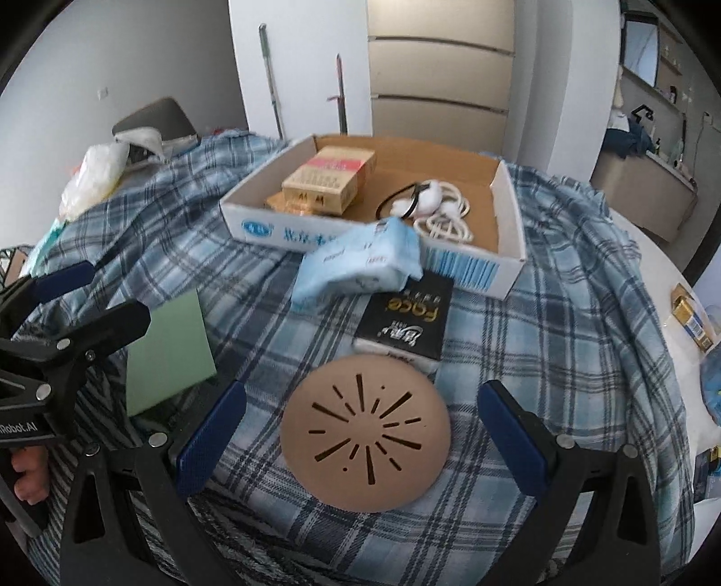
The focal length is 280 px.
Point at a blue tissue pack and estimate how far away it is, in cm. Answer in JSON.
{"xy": [376, 257], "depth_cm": 14.0}
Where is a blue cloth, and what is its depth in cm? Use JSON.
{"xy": [574, 342], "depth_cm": 15.6}
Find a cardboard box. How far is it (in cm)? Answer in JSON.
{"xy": [329, 181], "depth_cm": 21.1}
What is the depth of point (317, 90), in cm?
123.8
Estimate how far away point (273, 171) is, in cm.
26.3
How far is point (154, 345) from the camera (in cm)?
15.0
